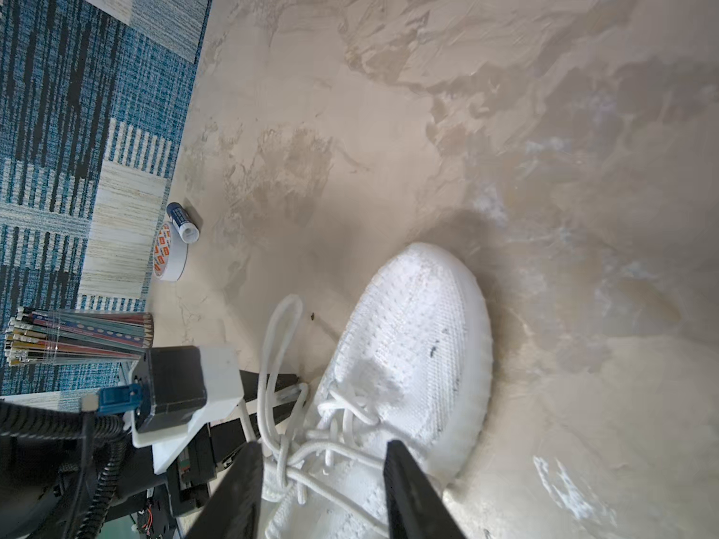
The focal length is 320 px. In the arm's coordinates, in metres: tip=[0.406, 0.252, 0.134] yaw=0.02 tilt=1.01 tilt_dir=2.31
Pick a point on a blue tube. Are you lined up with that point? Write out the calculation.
Blue tube: at (182, 221)
Spot straight below the gripper: (457, 419)
Gap right in the image ≈ -0.385 m
Gap up in the image ≈ 0.212 m
Image right, in the arm's axes = (cos(yaw), sin(yaw)) = (cos(0.02), sin(0.02)) = (1.000, 0.020)
Image up, in the arm's axes = (-sin(yaw), cos(yaw)) = (-0.020, 1.000)
Move = gap right × image right + gap up × image up = -0.385 × (1.000, 0.020) + 0.212 × (-0.020, 1.000) = (-0.389, 0.204) m
Goal = tip + move = (0.406, 0.252) + (-0.389, 0.204) = (0.017, 0.456) m
Distance to move = √((-0.389)² + 0.204²) = 0.439 m
Lined up (within 0.02 m)? 0.439 ≥ 0.02, so no
